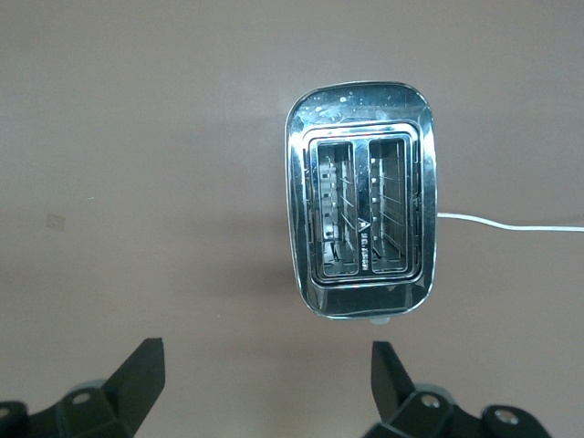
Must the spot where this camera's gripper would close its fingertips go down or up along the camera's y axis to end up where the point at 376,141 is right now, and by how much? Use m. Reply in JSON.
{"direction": "up", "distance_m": 0.140}

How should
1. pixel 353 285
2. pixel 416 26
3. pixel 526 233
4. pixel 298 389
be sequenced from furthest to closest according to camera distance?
pixel 298 389 > pixel 526 233 > pixel 416 26 > pixel 353 285

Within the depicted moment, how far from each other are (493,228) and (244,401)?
0.51 m

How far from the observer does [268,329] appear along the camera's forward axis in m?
0.59

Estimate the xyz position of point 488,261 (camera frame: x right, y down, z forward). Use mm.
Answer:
(310, 65, 560)

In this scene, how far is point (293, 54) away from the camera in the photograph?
0.51m

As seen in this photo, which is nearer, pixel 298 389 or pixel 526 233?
pixel 526 233

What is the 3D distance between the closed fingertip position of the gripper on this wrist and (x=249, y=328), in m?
0.45

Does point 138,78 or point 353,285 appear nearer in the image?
point 353,285

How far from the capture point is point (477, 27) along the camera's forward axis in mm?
503

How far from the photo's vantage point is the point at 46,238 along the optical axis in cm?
57.0

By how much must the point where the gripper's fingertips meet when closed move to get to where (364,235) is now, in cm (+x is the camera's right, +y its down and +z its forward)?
(8.4, -4.4, 20.7)

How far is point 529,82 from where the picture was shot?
51.4 centimetres

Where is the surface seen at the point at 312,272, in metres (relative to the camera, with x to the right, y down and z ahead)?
(0.020, 0.056, 0.382)

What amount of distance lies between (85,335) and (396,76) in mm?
656

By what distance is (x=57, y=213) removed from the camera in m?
0.56

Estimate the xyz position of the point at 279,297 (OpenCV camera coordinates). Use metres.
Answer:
(-0.024, 0.127, 0.578)

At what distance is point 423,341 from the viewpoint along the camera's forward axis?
1.924ft

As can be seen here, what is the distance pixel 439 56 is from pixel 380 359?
0.51 meters

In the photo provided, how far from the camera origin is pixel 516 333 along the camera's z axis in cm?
57.9

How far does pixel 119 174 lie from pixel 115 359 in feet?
1.05

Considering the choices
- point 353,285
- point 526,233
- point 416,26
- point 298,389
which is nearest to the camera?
point 353,285

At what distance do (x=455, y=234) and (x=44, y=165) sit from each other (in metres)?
0.66

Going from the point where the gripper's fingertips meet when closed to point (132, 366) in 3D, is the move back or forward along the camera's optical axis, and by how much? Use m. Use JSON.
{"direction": "back", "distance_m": 0.038}

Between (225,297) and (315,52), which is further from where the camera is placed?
(225,297)

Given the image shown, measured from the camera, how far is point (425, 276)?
0.38m

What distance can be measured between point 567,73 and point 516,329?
40.2cm
